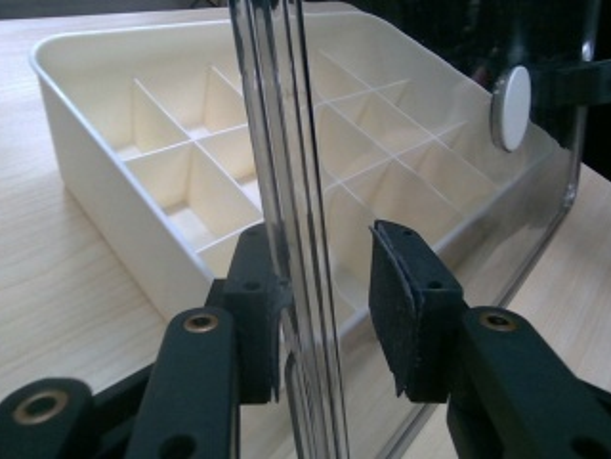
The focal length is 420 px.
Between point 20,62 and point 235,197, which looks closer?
point 235,197

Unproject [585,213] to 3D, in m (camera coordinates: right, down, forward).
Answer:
(0.275, -0.016, 0.418)

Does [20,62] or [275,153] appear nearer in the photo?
[275,153]

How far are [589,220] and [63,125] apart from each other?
17.65 inches

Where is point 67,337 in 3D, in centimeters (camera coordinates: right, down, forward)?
(-10.9, 4.9, 18.3)

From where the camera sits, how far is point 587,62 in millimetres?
288

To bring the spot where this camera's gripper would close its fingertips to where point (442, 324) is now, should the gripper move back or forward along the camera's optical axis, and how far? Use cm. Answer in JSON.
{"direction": "back", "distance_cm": 3.7}

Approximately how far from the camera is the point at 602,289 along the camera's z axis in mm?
345

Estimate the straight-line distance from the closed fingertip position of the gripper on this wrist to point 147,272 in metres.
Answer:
0.106

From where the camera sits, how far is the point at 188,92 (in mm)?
277

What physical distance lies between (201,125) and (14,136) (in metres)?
0.118

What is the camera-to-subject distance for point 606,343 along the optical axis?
0.997 ft

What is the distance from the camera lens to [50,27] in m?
0.328

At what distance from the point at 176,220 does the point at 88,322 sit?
76mm

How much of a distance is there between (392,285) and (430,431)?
16.3 centimetres

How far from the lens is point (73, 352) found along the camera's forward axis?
18.0cm

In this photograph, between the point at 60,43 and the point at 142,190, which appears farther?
the point at 60,43

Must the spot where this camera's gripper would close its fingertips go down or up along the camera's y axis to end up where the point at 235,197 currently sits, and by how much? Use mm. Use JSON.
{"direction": "up", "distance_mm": 24}

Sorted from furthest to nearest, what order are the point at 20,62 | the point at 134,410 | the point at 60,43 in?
the point at 20,62 → the point at 60,43 → the point at 134,410

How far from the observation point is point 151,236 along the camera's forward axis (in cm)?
16.3

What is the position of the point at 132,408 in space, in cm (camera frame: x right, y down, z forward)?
(-2.8, 2.8, 6.4)

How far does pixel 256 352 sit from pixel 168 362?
20 millimetres

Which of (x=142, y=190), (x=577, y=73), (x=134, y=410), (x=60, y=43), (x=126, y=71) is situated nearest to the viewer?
(x=134, y=410)

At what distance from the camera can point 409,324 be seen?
7.9 cm

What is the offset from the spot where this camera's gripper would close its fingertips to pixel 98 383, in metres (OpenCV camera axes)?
(-0.095, 0.059, 0.061)

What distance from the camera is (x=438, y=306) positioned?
0.076m

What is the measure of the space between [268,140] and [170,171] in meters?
0.164
